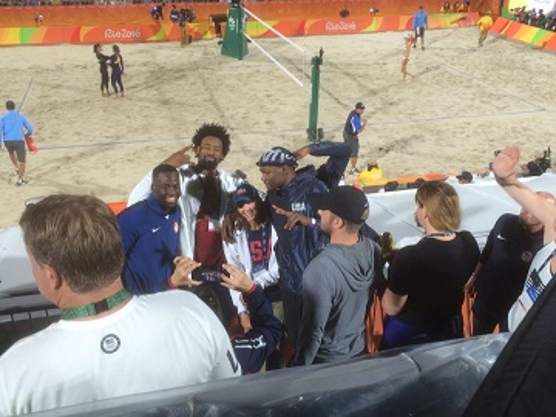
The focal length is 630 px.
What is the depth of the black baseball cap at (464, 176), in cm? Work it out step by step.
Edges: (455, 176), (473, 176)
True size ≈ 22.1 cm
Size in the image = 473 − 455 = 18 px
Distance from the camera = focal length × true size ÷ size in the image = 630 × 22.1 ÷ 18 = 773.5 cm
